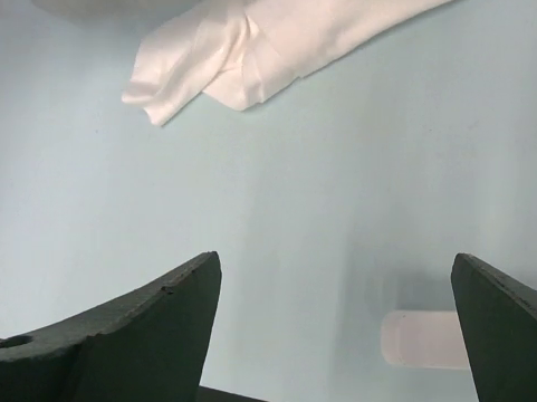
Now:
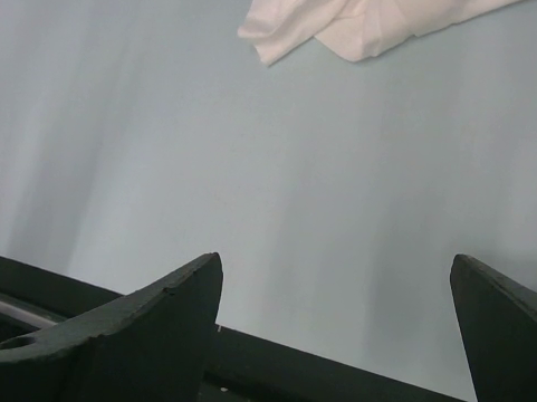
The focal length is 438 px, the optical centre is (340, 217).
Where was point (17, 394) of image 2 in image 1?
on the gripper
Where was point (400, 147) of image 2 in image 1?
[298, 187]
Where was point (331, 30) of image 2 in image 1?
[217, 83]
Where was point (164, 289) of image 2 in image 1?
on the gripper
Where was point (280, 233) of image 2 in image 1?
hidden
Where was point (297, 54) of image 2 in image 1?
[188, 108]
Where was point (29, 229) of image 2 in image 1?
out of view
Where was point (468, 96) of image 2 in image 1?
[354, 129]
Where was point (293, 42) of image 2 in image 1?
[182, 98]
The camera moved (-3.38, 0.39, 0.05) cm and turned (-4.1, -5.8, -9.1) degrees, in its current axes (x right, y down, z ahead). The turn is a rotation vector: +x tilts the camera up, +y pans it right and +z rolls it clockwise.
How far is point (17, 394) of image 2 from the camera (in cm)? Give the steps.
Match in image 1: it moves with the camera, so can't triangulate
Depth by eye ≈ 5.6 cm
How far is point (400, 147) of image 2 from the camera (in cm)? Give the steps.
Match in image 1: (298, 187)
Lens distortion: small
With the camera's turn undone = (298, 187) rotated by (4.1, 5.8, 9.1) degrees = (350, 153)
Disparity in x = 350 − 400 = -50 px
Pixels from centre = 350 − 340 = 10 px
Depth = (focal length × move right − pixels from centre × move ahead) / disparity = (438 × (-3.38) − 10 × 0.05) / (-50) = (-1480.44 − 0.5) / (-50) = -1480.94 / (-50) = 29.6 cm
